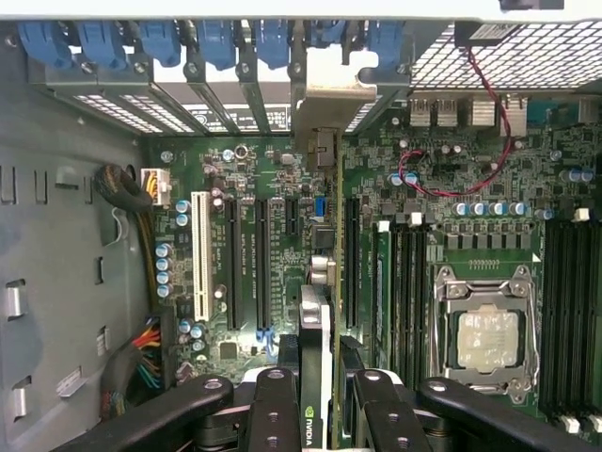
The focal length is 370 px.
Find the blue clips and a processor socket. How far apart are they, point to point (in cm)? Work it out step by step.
Blue clips: at (215, 42), depth: about 12.9 cm
Processor socket: at (486, 334), depth: about 25.8 cm
Offset in the image plane: about 21.3 cm
Depth offset = 25.8 - 12.9 = 12.9 cm
Total distance = sqrt(offset in the image plane^2 + depth offset^2) = sqrt(21.3^2 + 12.9^2) = 24.9 cm
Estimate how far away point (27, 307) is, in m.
0.14
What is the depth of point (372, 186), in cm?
25.6
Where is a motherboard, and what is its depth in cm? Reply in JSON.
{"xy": [282, 187], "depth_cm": 25.5}
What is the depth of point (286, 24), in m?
0.13
